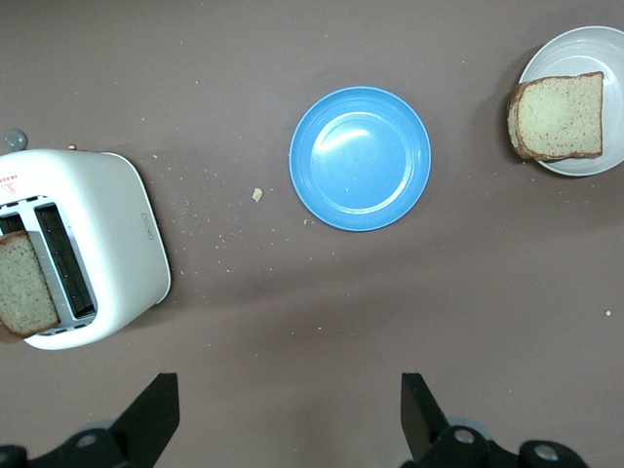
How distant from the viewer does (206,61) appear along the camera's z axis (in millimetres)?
527

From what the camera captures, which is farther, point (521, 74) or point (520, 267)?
point (520, 267)

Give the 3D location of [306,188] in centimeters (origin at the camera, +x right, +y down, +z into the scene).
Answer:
(-1.2, -7.0, 53.9)

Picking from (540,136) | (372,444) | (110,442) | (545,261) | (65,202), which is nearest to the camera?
(110,442)

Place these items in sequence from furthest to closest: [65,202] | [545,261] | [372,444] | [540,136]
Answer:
[372,444], [545,261], [540,136], [65,202]

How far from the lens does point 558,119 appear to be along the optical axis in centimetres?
50.8

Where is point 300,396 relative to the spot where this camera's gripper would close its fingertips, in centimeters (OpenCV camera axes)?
(-1.3, 19.2, 44.1)

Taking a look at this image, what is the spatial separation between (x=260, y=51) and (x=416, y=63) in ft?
0.721

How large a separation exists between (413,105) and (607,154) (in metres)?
0.287

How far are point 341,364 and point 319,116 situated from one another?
0.377 metres

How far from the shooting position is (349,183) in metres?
0.545

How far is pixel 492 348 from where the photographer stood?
595 mm

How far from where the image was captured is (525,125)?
49.8 centimetres

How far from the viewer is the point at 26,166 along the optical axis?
1.278 feet

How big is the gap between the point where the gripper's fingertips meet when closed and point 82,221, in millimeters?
345

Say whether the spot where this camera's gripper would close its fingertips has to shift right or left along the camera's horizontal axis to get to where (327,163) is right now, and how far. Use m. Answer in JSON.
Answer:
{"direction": "right", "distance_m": 0.027}

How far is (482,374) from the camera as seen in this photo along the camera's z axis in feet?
1.972

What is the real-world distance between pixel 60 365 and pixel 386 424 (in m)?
0.531

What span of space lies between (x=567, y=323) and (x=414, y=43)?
48.5 cm

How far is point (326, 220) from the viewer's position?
544mm

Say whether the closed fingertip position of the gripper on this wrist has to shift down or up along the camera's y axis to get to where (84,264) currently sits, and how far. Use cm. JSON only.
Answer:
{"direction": "up", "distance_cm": 3.3}

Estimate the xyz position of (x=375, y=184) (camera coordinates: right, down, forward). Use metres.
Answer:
(0.088, -0.077, 0.546)

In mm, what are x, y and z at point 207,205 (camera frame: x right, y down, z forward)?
(-159, -48, 558)

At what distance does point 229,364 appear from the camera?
59.6cm

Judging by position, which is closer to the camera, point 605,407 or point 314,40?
point 314,40

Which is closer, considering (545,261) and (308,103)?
(308,103)

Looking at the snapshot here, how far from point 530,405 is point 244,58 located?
695 mm
